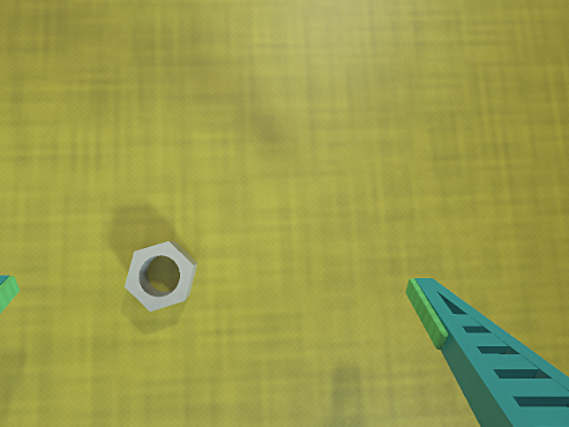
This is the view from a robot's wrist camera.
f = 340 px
Measured from the camera, the point at 272,32 is 12.6 cm away.
Measured from the camera, the point at 296,271 is 12.2 cm away.
Measured from the camera, the nut at pixel 142,281 is 10.8 cm away.
Measured from the camera, the point at 36,219 is 11.0 cm away.
Measured from the camera, the point at 491,0 is 13.9 cm away.
Measured from the camera, the point at 29,52 is 11.3 cm away.
From the lens, the point at 362,321 is about 12.4 cm away.
The camera sees the point at 474,296 at a depth of 13.0 cm.
